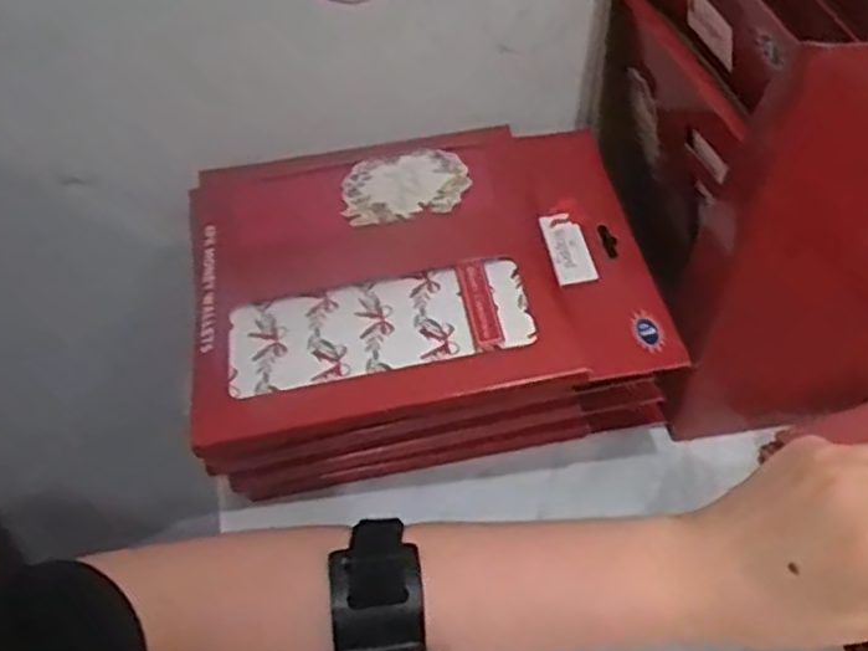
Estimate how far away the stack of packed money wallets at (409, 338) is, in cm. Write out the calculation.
Endpoints: (189, 440), (689, 357)
Real size ~ 28.5 cm
Size in pixels = sqrt((689 - 189)**2 + (440 - 357)**2) = 507 px
Focal length ~ 850 px
Depth = focal length * real size / size in pixels = 850 * 28.5 / 507 = 47.8 cm
